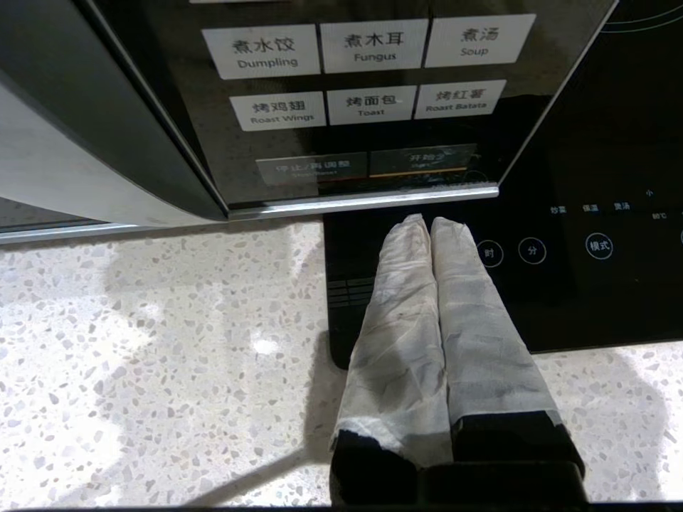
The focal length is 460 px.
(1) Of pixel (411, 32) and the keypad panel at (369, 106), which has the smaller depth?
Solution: pixel (411, 32)
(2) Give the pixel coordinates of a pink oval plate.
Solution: pink oval plate not visible
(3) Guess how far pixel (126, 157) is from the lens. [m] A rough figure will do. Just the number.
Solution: 0.10
